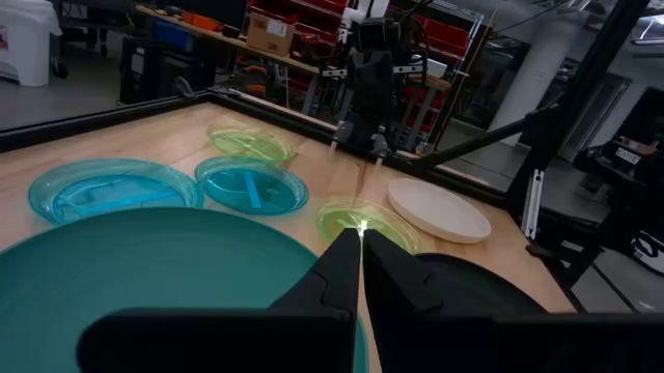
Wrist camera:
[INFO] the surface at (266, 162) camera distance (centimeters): 55.3
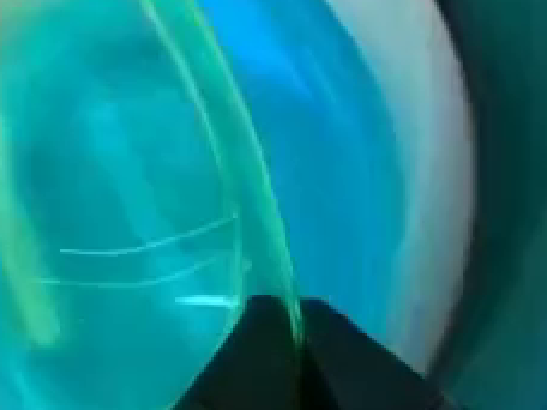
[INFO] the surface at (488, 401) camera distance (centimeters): 17.2
